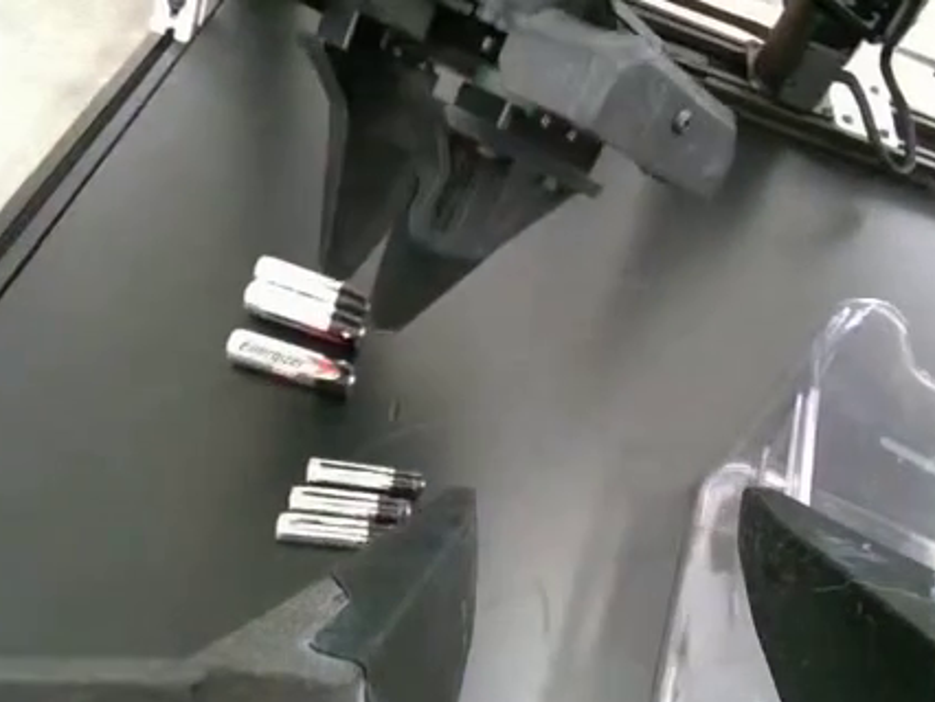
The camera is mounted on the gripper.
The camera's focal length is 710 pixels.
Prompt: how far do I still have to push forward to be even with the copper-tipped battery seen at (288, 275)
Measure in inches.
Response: about 8.3 inches

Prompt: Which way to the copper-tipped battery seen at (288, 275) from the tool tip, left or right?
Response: left

